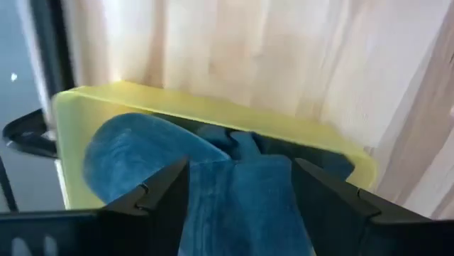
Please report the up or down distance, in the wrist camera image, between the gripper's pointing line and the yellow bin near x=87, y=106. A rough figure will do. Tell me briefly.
Offset is 7 mm up.
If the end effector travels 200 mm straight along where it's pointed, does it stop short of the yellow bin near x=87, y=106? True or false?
False
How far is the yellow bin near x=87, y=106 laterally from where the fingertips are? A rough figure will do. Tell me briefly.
For the yellow bin near x=87, y=106: 133 mm left.
